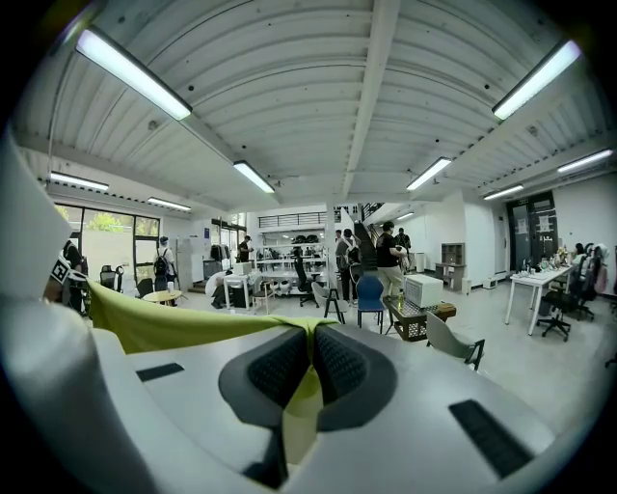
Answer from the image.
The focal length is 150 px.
Query: Of the spot at (351, 289) and the spot at (325, 139), which one is farther from the camera?
Result: The spot at (351, 289).
Query: Depth of the spot at (340, 196) from the viewer? Use m.
Result: 4.81 m.
Query: What's the as-the-crow-flies distance from the spot at (325, 139) to the spot at (431, 234)? Use m.
Result: 5.51 m.
Query: For this image, is the camera closer to the spot at (431, 234) or not, when compared with the spot at (237, 193)?
Result: No.
